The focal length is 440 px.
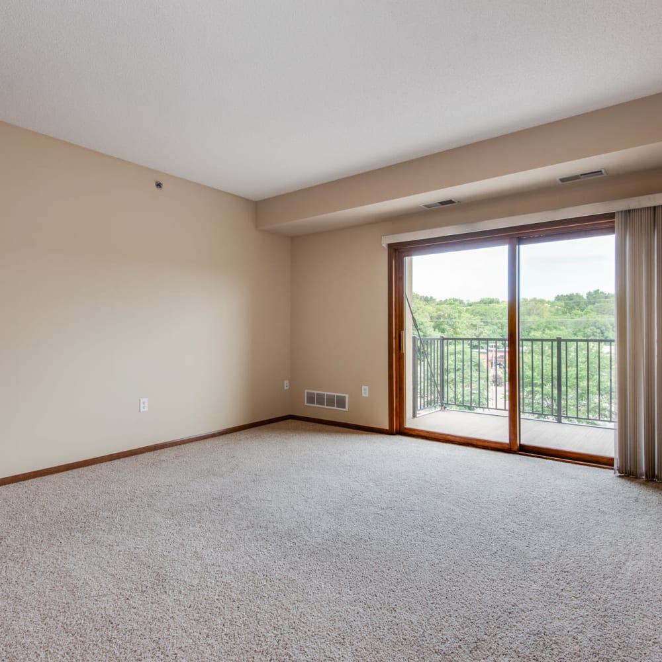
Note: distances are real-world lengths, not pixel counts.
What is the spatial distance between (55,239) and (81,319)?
62 cm

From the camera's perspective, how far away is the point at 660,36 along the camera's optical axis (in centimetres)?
210

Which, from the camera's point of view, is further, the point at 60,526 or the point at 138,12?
the point at 60,526

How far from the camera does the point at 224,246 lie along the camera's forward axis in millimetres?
4543

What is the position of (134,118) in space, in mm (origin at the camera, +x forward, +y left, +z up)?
(2949, 1325, 1432)

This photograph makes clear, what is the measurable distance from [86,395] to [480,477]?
306cm

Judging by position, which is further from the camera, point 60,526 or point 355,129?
point 355,129

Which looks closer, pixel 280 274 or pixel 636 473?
pixel 636 473

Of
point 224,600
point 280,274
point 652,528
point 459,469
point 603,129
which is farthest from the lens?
point 280,274

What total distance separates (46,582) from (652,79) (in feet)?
12.9

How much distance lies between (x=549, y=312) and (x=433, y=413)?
5.69 feet

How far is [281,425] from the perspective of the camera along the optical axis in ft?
16.0

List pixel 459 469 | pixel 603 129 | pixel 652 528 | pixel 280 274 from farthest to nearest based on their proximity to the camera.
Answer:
pixel 280 274 → pixel 459 469 → pixel 603 129 → pixel 652 528

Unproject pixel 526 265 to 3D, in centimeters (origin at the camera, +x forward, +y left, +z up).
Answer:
(378, -169, 57)

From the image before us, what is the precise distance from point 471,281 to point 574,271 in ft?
2.86

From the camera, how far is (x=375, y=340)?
15.0 feet

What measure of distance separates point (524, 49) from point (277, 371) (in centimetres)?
385

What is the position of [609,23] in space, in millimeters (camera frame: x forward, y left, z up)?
(2027, -1292, 1427)

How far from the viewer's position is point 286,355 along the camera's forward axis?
529 centimetres

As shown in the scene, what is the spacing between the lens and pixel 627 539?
221 centimetres

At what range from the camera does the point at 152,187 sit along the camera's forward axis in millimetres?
3902

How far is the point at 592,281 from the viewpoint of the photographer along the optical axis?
3.49 meters

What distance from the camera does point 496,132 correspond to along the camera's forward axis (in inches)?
123
